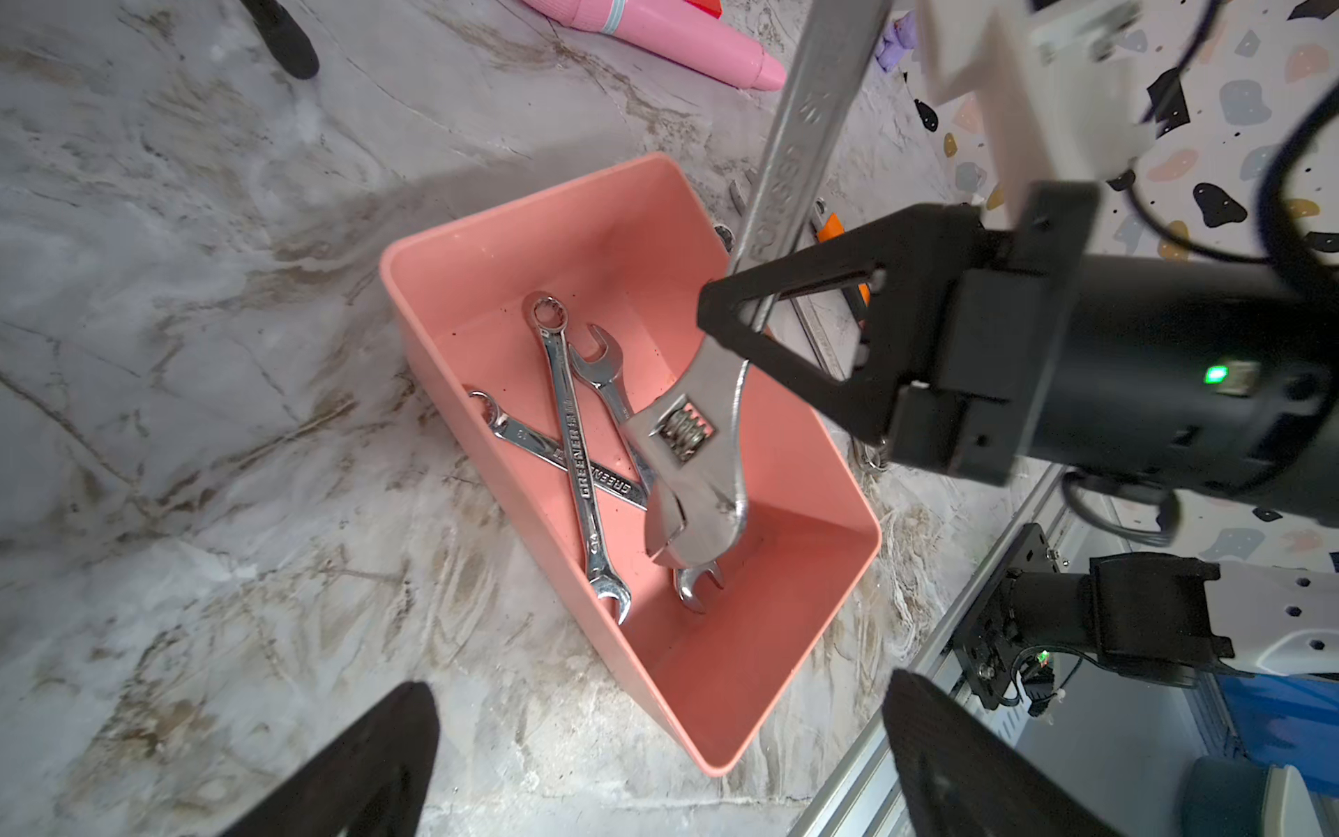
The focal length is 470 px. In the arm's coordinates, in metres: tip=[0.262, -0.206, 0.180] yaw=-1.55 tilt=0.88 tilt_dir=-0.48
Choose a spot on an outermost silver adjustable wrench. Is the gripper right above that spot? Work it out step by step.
Outermost silver adjustable wrench: pixel (685, 431)
Where the gripper would land: (498, 625)
Gap right in the picture ≈ 0.047 m
Gap up in the picture ≈ 0.074 m
Picture right, in the arm's axes = (cos(yaw), sin(yaw)) = (cos(-1.55), sin(-1.55)) = (0.021, -1.000)
Picture up, in the arm's axes = (-sin(yaw), cos(yaw)) = (1.000, 0.021)
Move = gap right * picture right + gap up * picture up = 0.047 * (0.021, -1.000) + 0.074 * (1.000, 0.021) = (0.075, -0.045) m
New position = tip + move = (0.262, -0.206) + (0.075, -0.045) = (0.337, -0.251) m
Distance to move = sqrt(0.075^2 + (-0.045)^2) = 0.087 m
Lined up (within 0.02 m)? 0.087 >= 0.02, so no
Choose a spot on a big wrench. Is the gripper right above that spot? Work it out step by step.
Big wrench: pixel (546, 312)
Where the gripper would land: (498, 625)
Gap right in the picture ≈ 0.010 m
Gap up in the picture ≈ 0.159 m
Picture right, in the arm's axes = (cos(yaw), sin(yaw)) = (cos(-1.55), sin(-1.55)) = (0.021, -1.000)
Picture up, in the arm's axes = (-sin(yaw), cos(yaw)) = (1.000, 0.021)
Move = gap right * picture right + gap up * picture up = 0.010 * (0.021, -1.000) + 0.159 * (1.000, 0.021) = (0.159, -0.007) m
New position = tip + move = (0.262, -0.206) + (0.159, -0.007) = (0.421, -0.213) m
Distance to move = sqrt(0.159^2 + (-0.007)^2) = 0.159 m
Lined up (within 0.02 m)? 0.159 >= 0.02, so no
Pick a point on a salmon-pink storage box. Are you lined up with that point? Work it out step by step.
Salmon-pink storage box: pixel (639, 245)
Where the gripper would land: (498, 625)
Gap right in the picture ≈ 0.053 m
Gap up in the picture ≈ 0.195 m
Picture right, in the arm's axes = (cos(yaw), sin(yaw)) = (cos(-1.55), sin(-1.55)) = (0.021, -1.000)
Picture up, in the arm's axes = (-sin(yaw), cos(yaw)) = (1.000, 0.021)
Move = gap right * picture right + gap up * picture up = 0.053 * (0.021, -1.000) + 0.195 * (1.000, 0.021) = (0.196, -0.049) m
New position = tip + move = (0.262, -0.206) + (0.196, -0.049) = (0.458, -0.255) m
Distance to move = sqrt(0.196^2 + (-0.049)^2) = 0.202 m
Lined up (within 0.02 m)? 0.202 >= 0.02, so no
